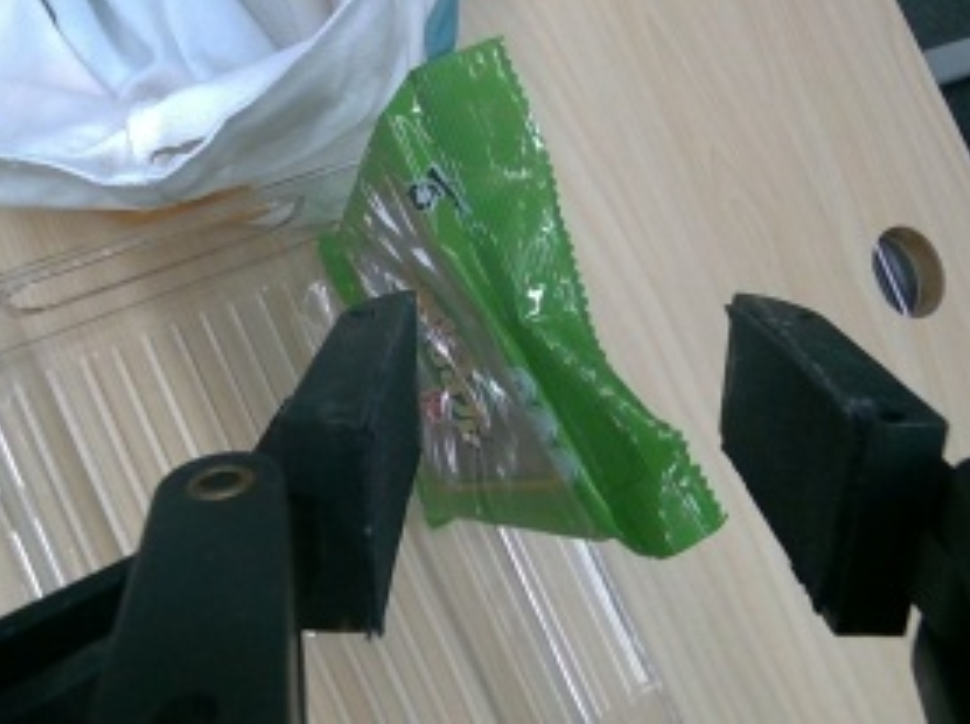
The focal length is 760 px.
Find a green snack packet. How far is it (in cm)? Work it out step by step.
Pixel: (520, 306)
Edges: (386, 113), (586, 537)
Size in the image = sqrt((586 - 386)^2 + (537 - 113)^2) = 469 px
True size: about 10.4 cm
Depth = focal length * true size / size in the image = 760 * 10.4 / 469 = 16.9 cm
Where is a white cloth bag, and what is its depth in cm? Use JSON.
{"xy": [117, 26], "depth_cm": 26.6}
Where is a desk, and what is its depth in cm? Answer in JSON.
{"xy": [744, 96], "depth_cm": 38.2}
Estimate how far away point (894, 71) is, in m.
0.423
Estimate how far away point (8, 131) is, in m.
0.226
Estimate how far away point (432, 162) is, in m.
0.165
